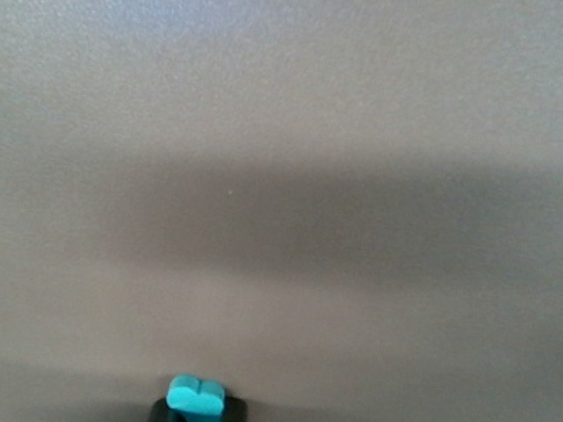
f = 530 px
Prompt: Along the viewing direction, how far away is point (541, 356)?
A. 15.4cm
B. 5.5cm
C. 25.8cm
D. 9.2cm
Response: A. 15.4cm

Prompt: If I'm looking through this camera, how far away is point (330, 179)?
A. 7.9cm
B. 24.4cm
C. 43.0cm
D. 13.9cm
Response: D. 13.9cm

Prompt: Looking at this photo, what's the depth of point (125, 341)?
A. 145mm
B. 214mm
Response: A. 145mm

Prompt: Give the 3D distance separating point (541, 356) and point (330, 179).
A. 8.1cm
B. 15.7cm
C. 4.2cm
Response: A. 8.1cm

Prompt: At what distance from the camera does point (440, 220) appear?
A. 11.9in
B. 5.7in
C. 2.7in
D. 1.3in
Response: B. 5.7in

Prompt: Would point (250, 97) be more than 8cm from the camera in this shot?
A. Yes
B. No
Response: A. Yes

